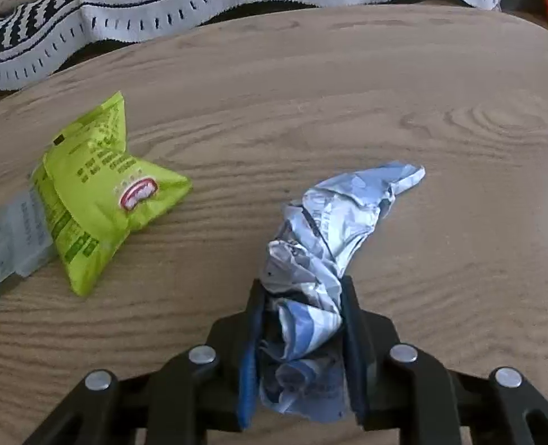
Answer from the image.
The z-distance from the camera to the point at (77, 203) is 14.1 centimetres.
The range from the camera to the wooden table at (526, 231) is 13.4 centimetres.
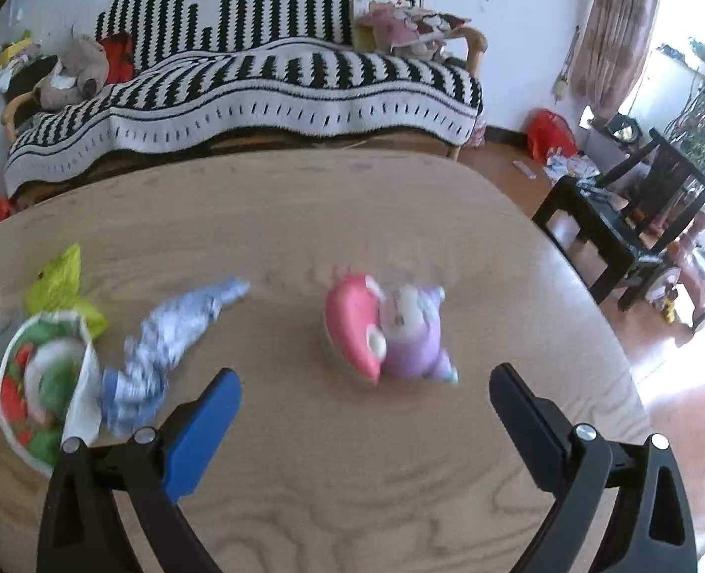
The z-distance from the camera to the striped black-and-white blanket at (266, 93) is 62.6 centimetres.
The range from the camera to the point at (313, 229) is 25.2 centimetres.
